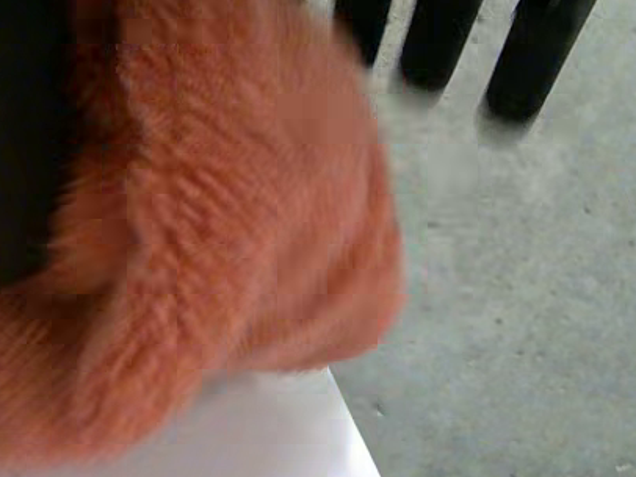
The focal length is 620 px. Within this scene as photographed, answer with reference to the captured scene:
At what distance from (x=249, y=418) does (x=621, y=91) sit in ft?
1.46

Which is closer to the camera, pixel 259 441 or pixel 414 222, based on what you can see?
pixel 259 441

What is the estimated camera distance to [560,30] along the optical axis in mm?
122

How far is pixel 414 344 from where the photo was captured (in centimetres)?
55.1

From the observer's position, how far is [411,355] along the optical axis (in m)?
0.55

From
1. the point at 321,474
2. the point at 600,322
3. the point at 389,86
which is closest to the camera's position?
the point at 321,474

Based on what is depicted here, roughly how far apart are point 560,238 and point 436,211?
0.12 meters

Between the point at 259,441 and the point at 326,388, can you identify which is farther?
the point at 326,388

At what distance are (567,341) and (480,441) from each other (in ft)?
0.40

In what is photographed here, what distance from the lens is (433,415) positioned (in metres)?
0.58

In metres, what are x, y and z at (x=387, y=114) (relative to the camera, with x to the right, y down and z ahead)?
(0.054, -0.098, 0.489)

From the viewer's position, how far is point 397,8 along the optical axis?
46.8cm

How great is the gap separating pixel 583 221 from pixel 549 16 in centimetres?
47.0

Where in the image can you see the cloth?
(216, 204)

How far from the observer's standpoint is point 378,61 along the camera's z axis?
0.48 meters

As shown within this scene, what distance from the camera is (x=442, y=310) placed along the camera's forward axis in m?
0.55

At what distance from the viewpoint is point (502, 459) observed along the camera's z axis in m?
0.61

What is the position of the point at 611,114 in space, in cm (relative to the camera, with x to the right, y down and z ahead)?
(24.4, -10.4, 52.8)
